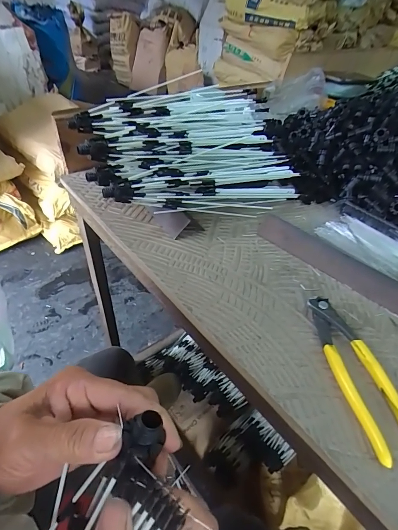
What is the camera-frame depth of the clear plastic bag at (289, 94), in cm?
72.0
